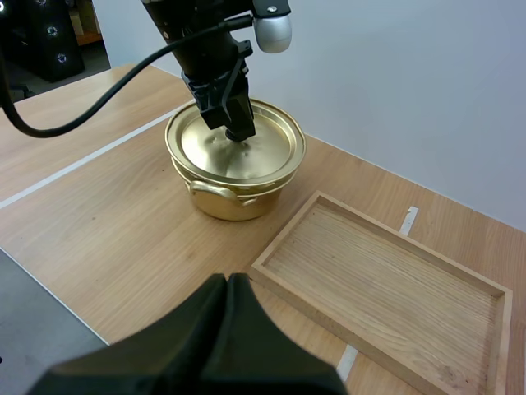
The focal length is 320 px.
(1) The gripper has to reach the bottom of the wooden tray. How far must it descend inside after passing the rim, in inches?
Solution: About 0.6in.
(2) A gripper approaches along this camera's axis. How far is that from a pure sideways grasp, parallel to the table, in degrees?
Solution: About 45 degrees.
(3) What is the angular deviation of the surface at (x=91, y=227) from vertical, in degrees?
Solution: About 90 degrees.
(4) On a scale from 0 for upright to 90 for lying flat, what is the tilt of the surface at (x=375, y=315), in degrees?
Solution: About 90 degrees.
